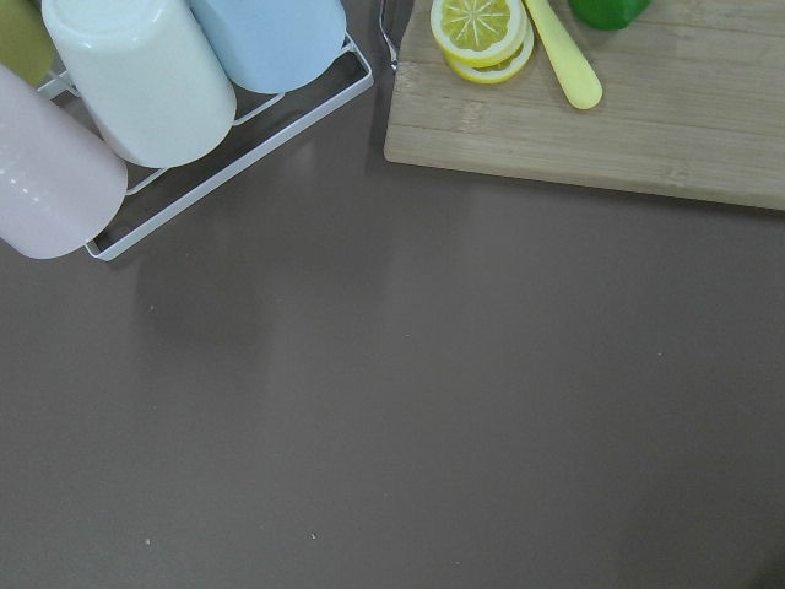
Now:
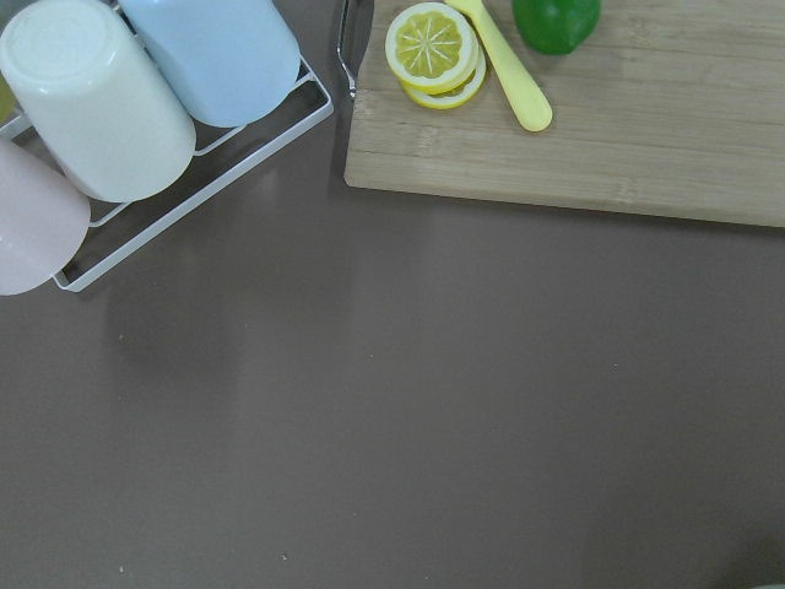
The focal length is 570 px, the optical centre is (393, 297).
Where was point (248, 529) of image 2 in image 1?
[275, 506]
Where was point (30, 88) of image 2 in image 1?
[73, 42]
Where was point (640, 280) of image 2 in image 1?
[687, 267]
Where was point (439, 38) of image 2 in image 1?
[487, 10]
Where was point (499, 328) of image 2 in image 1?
[538, 311]
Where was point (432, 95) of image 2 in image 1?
[477, 68]
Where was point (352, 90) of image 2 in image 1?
[394, 62]
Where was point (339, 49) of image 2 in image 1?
[380, 19]
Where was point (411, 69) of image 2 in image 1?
[457, 41]
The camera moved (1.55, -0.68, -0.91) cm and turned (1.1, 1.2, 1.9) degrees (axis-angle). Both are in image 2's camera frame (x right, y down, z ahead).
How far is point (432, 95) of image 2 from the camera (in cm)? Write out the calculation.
Same point in image 1: (477, 68)
Lens distortion: small
Corrected for the turn = (477, 68) rotated by (-1.1, -1.2, -1.9) degrees = (457, 79)
Parallax in x = 457 - 432 = 25 px
Pixels from centre = 457 - 393 = 64 px
Depth = (focal length · move right - pixels from centre · move ahead) / parallax = (570 · 1.55 - 64 · (-0.91)) / 25 = (883.5 - (-58.24)) / 25 = 941.74 / 25 = 37.7 cm
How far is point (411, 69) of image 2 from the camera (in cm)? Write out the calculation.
Same point in image 1: (457, 41)
Lens distortion: small
Corrected for the turn = (457, 41) rotated by (-1.1, -1.2, -1.9) degrees = (436, 53)
Parallax in x = 436 - 411 = 25 px
Pixels from centre = 436 - 393 = 43 px
Depth = (focal length · move right - pixels from centre · move ahead) / parallax = (570 · 1.55 - 43 · (-0.91)) / 25 = (883.5 - (-39.13)) / 25 = 922.63 / 25 = 36.9 cm
